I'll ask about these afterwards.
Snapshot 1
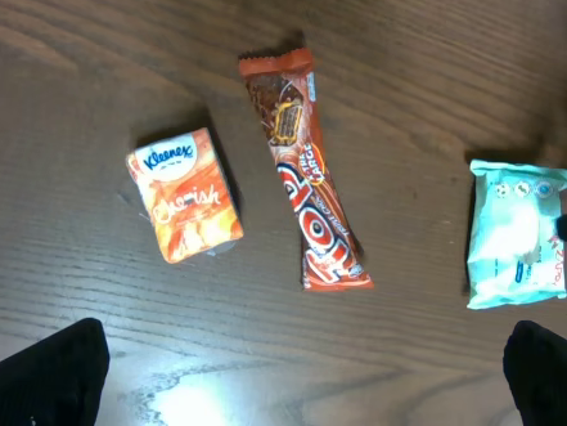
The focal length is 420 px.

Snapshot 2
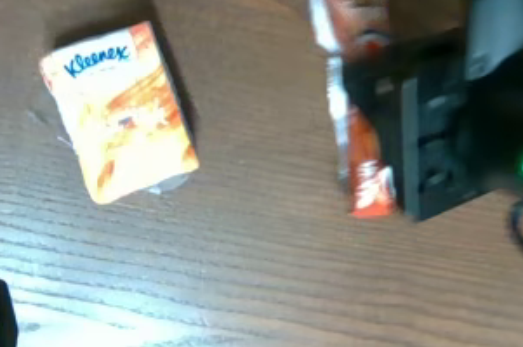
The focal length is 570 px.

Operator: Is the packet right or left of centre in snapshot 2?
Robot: Left.
